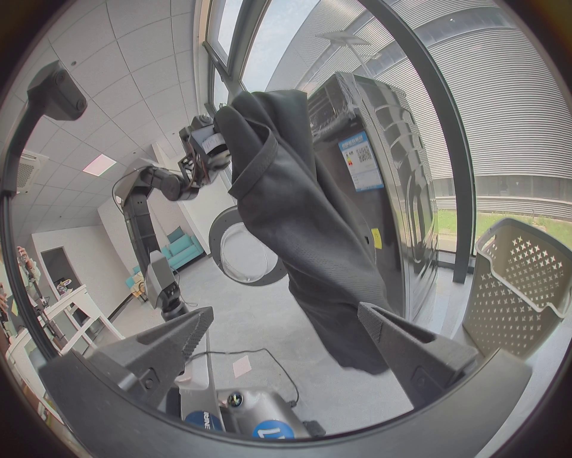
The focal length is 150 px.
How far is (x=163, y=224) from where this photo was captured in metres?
3.875

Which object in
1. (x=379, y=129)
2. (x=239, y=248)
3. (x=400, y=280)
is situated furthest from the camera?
(x=239, y=248)

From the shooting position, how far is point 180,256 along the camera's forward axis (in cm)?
370.3

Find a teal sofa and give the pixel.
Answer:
[185,247]

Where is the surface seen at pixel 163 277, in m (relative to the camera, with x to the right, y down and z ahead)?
(-0.331, 0.129, 0.341)

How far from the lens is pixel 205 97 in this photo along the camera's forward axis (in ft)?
7.575

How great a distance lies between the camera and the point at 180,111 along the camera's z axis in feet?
7.621

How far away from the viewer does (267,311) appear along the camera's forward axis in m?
0.976

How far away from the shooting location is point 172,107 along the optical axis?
205.8 centimetres

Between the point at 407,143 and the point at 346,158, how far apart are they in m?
0.193

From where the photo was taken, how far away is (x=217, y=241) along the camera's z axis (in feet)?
2.482

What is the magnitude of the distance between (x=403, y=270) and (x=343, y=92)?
0.393m

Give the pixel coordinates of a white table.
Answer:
(69, 303)

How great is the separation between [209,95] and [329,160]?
351.9cm

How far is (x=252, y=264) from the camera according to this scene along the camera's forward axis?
0.771 metres

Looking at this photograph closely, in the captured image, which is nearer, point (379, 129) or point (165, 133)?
point (379, 129)

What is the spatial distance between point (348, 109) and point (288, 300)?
103.4 centimetres

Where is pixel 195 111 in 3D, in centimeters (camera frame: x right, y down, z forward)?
(-198.4, -260.4, 258.9)

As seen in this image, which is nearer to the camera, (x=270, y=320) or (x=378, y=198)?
(x=378, y=198)
